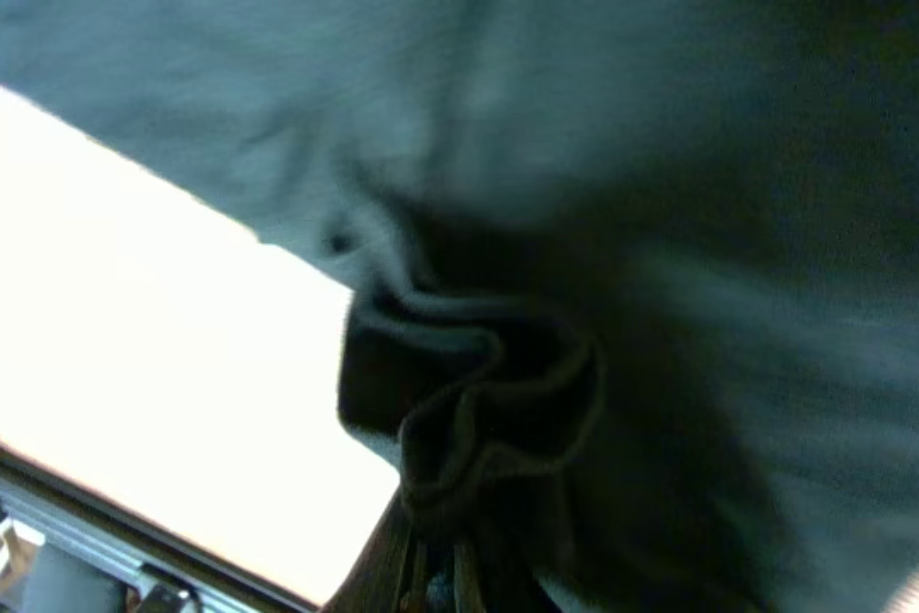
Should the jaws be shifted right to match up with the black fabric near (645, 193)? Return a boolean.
true
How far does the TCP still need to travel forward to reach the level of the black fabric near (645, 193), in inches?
roughly 2.7 inches
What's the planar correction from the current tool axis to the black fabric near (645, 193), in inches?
right: 2.1 inches, up: 1.5 inches
